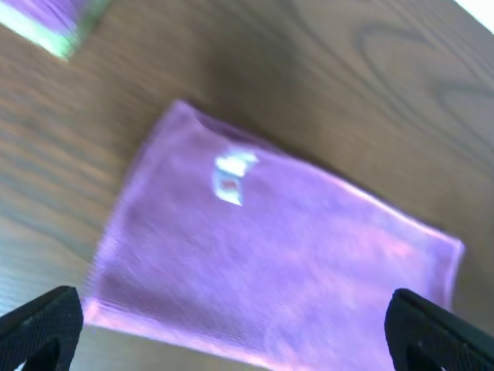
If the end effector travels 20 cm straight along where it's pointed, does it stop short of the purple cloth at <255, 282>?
No.
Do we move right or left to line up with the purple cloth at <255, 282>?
Right.
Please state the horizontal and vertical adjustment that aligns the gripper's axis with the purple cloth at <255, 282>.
Right 1.9 cm; down 9.9 cm.
